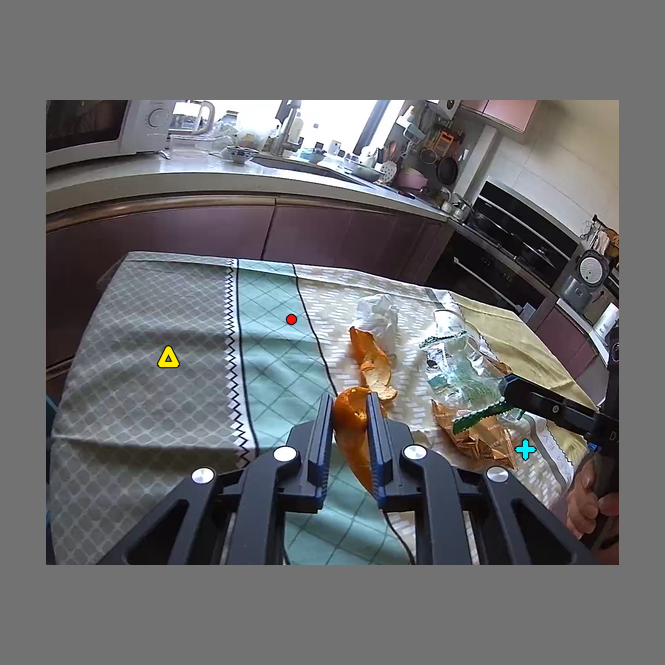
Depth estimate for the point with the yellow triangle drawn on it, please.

8.0 inches

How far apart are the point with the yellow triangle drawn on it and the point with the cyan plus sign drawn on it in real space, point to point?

16.6 inches

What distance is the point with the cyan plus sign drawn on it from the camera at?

10.5 inches

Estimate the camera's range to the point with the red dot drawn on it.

12.1 inches

